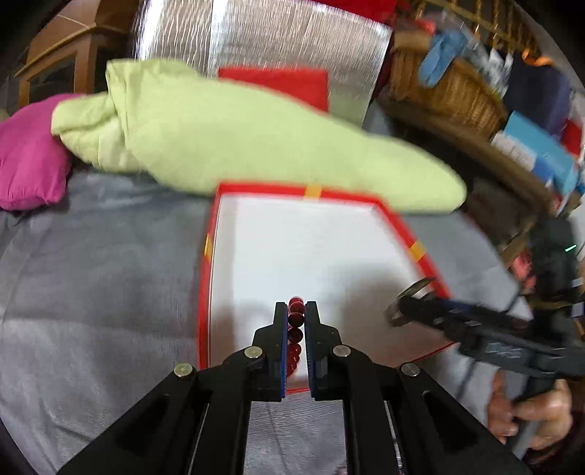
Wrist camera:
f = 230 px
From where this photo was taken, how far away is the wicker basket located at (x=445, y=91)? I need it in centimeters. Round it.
Approximately 43 cm
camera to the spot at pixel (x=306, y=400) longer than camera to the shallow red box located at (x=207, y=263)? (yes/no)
No
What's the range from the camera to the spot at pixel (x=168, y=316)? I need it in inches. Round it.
Approximately 7 in
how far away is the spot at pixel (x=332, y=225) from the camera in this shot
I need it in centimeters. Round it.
Approximately 31 cm
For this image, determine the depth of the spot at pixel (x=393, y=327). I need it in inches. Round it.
Approximately 8 in
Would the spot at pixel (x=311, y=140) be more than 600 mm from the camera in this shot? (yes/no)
No
